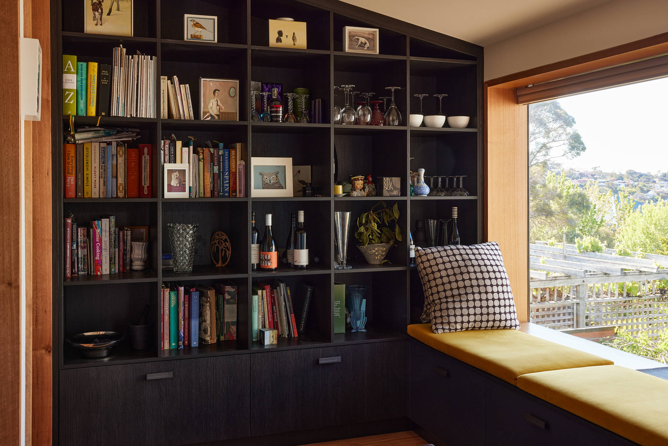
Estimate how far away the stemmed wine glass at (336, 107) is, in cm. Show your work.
Edge pixels: (337, 86), (337, 124)
Physical size ~ 22.0 cm
Size in the image = 124 - 86 = 38 px
Focal length ~ 530 px
Distance = focal length * physical size / size in the image = 530 * 22.0 / 38 = 306.8 cm
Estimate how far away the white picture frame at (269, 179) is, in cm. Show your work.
Edge pixels: (250, 176), (292, 176)
Physical size ~ 24.2 cm
Size in the image = 292 - 250 = 42 px
Distance = focal length * physical size / size in the image = 530 * 24.2 / 42 = 305.4 cm
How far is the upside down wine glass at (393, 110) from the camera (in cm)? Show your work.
Edge pixels: (393, 86), (393, 125)
Physical size ~ 23.1 cm
Size in the image = 125 - 86 = 39 px
Distance = focal length * physical size / size in the image = 530 * 23.1 / 39 = 313.9 cm
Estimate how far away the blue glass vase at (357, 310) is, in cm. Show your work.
Edge pixels: (357, 284), (360, 331)
Physical size ~ 28.5 cm
Size in the image = sqrt((360 - 357)**2 + (331 - 284)**2) = 47 px
Distance = focal length * physical size / size in the image = 530 * 28.5 / 47 = 321.4 cm
